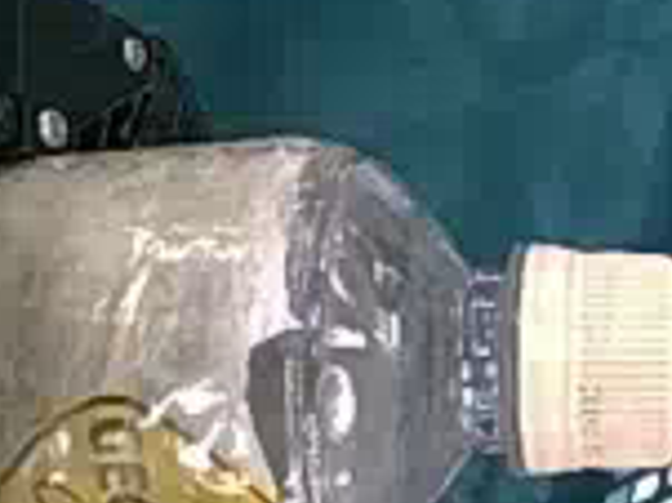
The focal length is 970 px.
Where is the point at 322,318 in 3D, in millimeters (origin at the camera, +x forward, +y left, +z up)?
(130, 1, -9)

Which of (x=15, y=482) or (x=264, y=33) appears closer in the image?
(x=15, y=482)

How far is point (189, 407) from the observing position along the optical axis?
0.425ft

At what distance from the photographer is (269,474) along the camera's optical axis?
128mm

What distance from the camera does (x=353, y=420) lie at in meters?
0.131

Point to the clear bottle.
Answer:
[367,362]

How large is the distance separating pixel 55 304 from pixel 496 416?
0.205ft

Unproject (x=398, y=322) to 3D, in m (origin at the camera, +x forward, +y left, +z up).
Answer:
(0.137, -0.009, -0.010)

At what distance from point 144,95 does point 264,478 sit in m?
0.080

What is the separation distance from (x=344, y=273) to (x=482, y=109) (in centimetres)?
25.0

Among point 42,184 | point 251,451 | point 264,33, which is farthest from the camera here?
point 264,33

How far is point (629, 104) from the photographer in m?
0.386

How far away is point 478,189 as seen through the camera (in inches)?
14.43

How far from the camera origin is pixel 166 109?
7.38 inches

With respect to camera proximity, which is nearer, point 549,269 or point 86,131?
point 549,269

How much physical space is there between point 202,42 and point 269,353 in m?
0.239

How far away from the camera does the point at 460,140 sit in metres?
0.368

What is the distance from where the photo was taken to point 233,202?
13.9 cm
